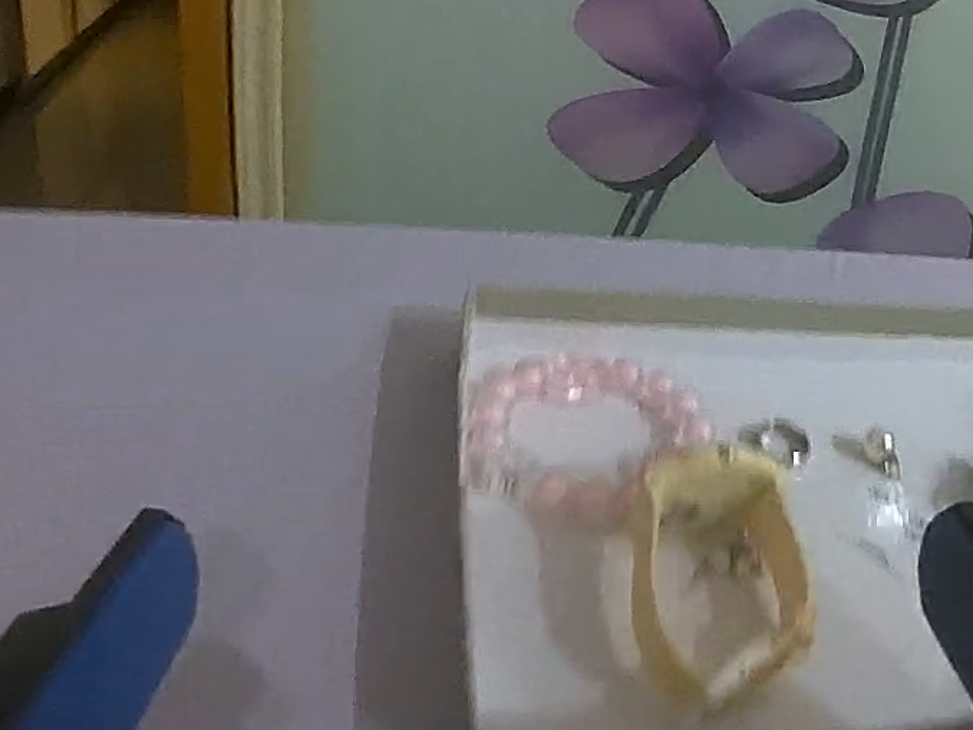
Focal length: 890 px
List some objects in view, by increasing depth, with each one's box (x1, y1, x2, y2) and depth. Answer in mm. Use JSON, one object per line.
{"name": "beige bracelet", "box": [627, 445, 815, 714], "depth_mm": 253}
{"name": "pink bead bracelet", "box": [462, 354, 712, 528], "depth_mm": 278}
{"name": "silver earring", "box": [837, 426, 914, 544], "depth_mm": 283}
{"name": "silver ring", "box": [739, 417, 812, 472], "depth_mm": 311}

